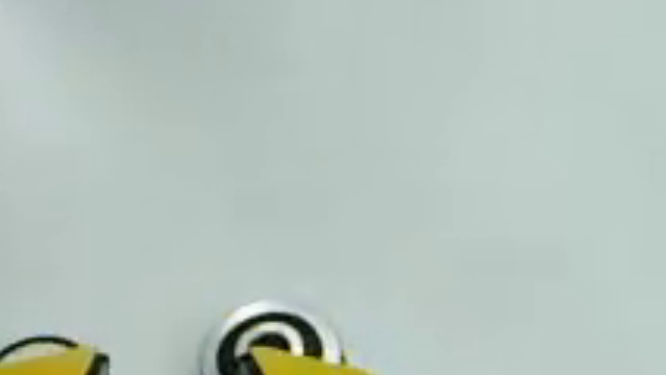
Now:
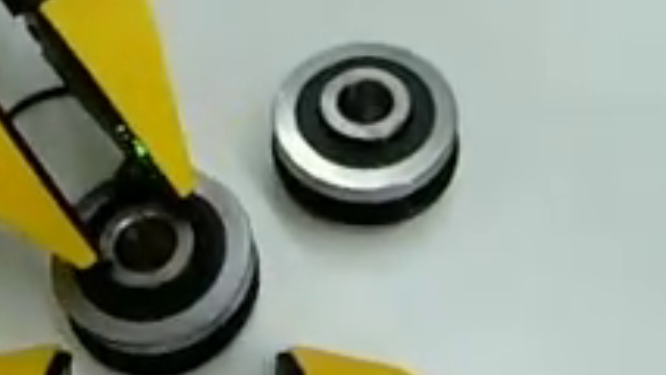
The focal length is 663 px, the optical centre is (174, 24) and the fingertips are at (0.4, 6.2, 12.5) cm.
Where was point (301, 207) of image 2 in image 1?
out of view
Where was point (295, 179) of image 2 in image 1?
out of view
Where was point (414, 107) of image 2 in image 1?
[307, 349]
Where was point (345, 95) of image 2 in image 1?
[255, 343]
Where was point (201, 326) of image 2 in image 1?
out of view
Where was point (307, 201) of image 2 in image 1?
out of view
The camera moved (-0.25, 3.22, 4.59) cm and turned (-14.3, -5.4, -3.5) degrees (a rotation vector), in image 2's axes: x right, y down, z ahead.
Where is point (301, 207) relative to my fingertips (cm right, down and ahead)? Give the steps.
Same point in image 1: out of view, so can't triangulate
Depth by eye ≈ 14.3 cm
Right of the camera ≈ 2.9 cm
Down from the camera ≈ 4.1 cm
From the fingertips = (right, down, depth) - fingertips = (2.9, 4.1, 14.3) - (0.4, 6.2, 12.5) = (2.5, -2.1, 1.8) cm
Would the fingertips close on that exact spot? no
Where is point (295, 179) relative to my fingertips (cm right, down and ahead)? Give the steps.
Same point in image 1: out of view, so can't triangulate
Depth by eye ≈ 13.9 cm
Right of the camera ≈ 2.6 cm
Down from the camera ≈ 3.4 cm
From the fingertips = (right, down, depth) - fingertips = (2.6, 3.4, 13.9) - (0.4, 6.2, 12.5) = (2.2, -2.8, 1.4) cm
Would the fingertips close on that exact spot? no
